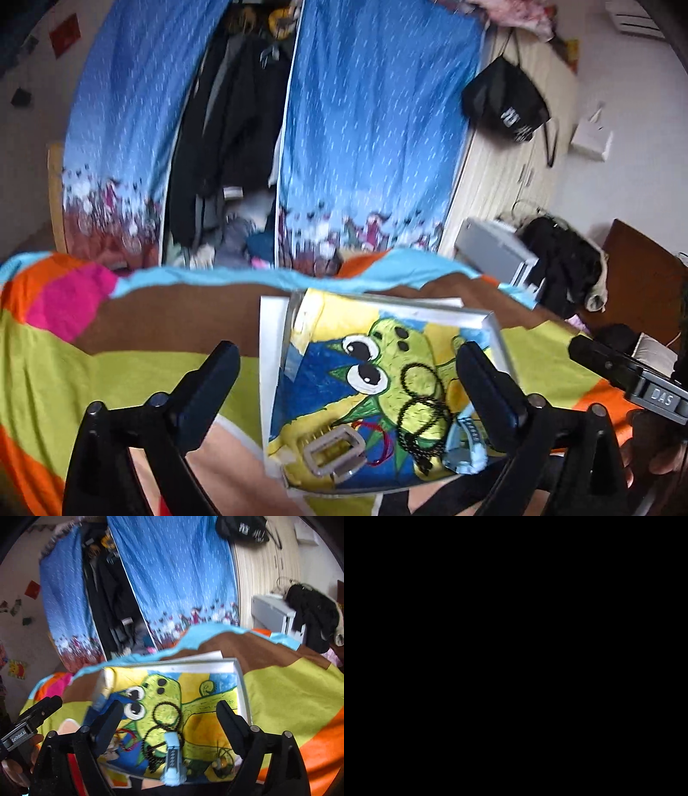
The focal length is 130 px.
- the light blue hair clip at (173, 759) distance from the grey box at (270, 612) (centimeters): 76
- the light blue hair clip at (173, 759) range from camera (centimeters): 17
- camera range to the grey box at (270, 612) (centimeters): 51
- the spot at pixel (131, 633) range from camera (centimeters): 118
